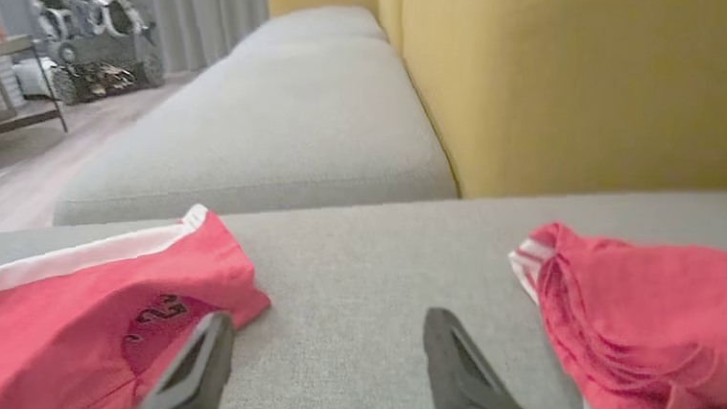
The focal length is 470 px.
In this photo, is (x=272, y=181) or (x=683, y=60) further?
(x=272, y=181)

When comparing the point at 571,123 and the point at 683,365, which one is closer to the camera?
the point at 683,365

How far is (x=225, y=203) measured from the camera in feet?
1.961

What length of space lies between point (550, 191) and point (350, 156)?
0.241 metres

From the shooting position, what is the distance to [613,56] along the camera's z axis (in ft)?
1.611

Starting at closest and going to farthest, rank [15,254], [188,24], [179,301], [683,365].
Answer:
[683,365] < [179,301] < [15,254] < [188,24]

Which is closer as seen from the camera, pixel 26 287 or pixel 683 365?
pixel 683 365

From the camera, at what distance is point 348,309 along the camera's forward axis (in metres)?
0.270

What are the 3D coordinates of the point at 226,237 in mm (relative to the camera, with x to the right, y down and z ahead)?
(-91, 22, 309)

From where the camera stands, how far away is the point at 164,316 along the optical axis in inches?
9.29

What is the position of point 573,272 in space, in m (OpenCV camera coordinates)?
(0.097, 0.032, 0.225)

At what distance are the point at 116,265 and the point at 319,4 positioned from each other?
2.707 meters

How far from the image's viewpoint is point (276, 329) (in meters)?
0.256

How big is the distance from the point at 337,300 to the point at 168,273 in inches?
3.87

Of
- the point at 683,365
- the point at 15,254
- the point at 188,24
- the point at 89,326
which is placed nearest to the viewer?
the point at 683,365

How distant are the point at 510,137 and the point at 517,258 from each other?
11.37 inches

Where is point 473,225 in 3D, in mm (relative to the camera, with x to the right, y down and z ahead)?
(82, 17, 369)

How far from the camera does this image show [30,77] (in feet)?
10.265

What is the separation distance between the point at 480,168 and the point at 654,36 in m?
0.206

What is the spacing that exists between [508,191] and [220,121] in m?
0.445

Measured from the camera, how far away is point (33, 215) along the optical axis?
1422 millimetres

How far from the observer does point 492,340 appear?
0.242 m

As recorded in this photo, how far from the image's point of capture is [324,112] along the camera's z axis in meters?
0.758
